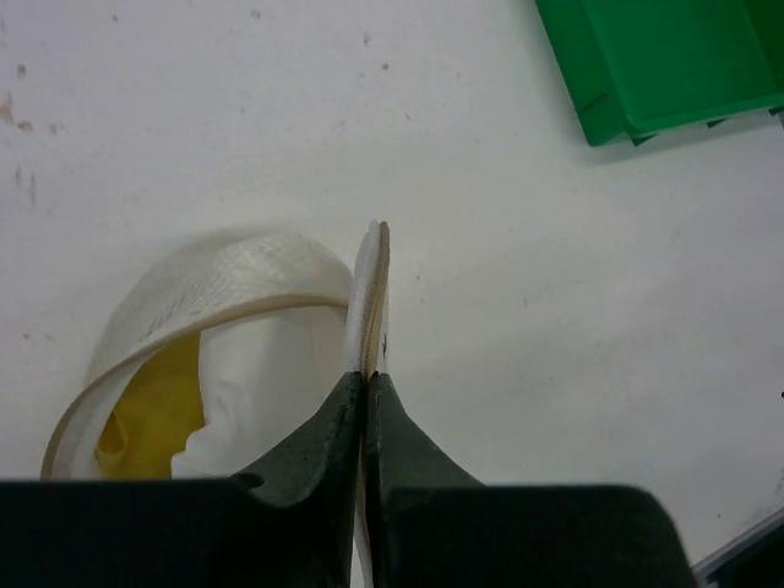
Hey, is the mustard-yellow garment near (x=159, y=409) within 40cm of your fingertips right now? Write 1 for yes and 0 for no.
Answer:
1
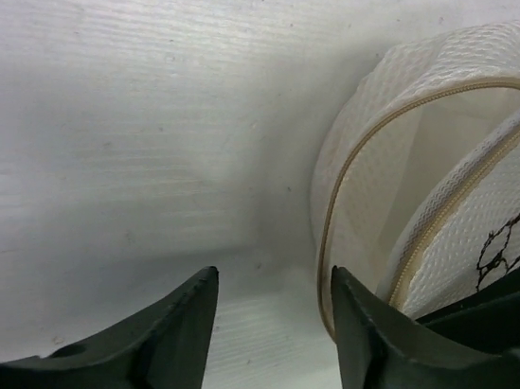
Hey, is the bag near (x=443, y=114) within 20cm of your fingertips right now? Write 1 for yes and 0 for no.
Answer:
1
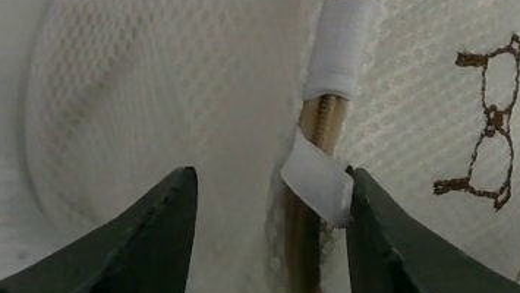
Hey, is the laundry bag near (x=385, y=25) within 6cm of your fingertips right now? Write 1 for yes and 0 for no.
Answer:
1
